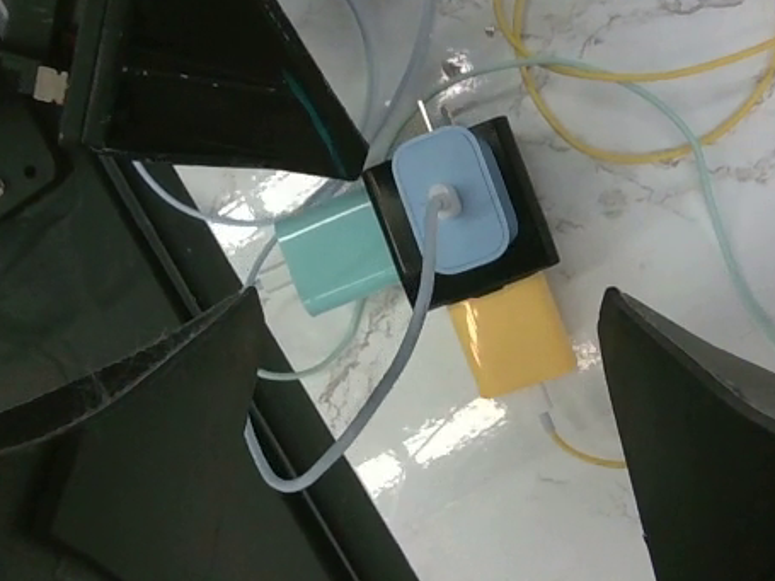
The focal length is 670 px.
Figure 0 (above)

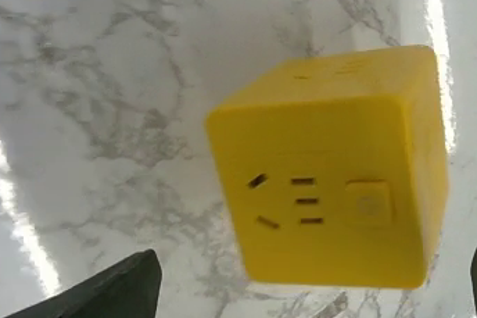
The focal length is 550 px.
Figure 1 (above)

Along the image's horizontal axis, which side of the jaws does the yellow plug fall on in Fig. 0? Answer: right
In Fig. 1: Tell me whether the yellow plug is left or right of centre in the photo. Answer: right
